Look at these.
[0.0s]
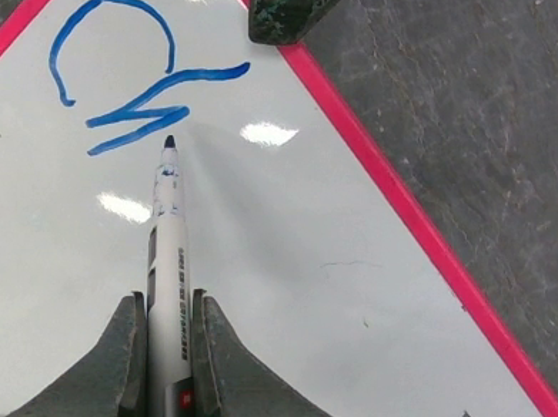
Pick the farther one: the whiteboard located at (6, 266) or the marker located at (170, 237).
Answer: the whiteboard
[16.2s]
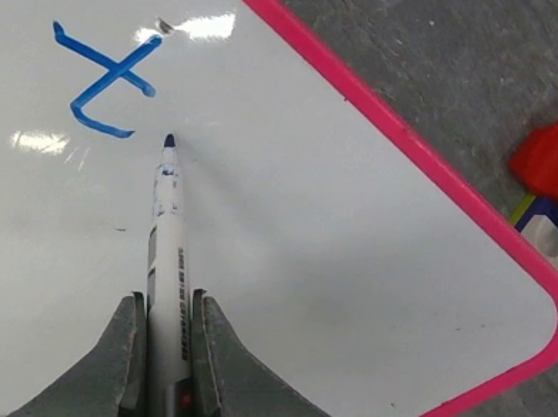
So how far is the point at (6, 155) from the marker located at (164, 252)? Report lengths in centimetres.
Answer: 7.9 cm
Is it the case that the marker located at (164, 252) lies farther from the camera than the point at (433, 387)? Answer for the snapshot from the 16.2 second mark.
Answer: no
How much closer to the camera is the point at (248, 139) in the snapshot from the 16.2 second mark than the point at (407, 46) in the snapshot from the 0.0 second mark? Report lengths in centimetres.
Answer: 24.9 cm
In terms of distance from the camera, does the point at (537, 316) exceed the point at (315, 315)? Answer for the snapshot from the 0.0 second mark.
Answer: yes
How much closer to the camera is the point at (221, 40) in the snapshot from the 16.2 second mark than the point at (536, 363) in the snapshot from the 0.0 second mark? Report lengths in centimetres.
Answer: 27.2 cm
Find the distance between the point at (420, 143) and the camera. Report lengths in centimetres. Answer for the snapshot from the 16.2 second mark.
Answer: 17.9 cm
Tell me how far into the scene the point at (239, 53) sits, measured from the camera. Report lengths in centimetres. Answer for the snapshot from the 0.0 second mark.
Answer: 17.9 cm
